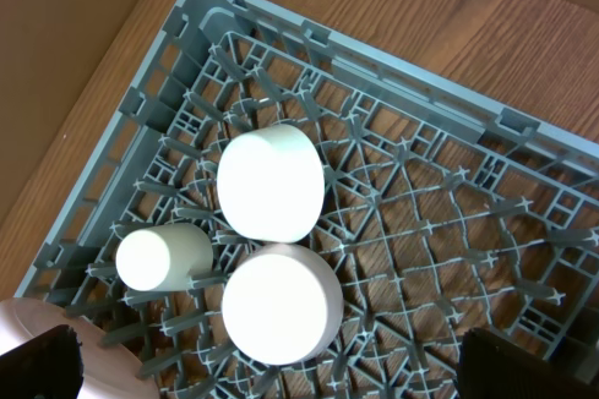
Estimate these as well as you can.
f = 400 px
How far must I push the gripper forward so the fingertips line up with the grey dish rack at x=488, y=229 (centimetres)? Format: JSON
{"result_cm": 27.5}
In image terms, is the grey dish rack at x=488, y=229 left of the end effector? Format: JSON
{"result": false}
